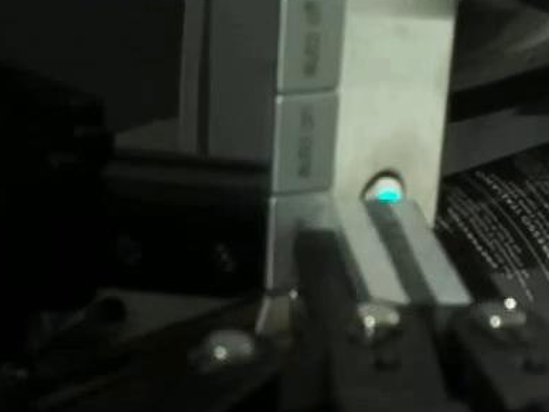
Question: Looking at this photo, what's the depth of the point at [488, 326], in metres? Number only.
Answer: 0.133

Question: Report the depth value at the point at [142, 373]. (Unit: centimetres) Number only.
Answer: 11.5

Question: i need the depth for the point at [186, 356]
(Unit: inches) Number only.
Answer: 4.6

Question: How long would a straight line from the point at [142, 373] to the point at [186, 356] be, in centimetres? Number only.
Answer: 0.6

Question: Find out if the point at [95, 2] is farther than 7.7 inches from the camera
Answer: No.

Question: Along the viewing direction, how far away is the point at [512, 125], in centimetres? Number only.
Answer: 30.0

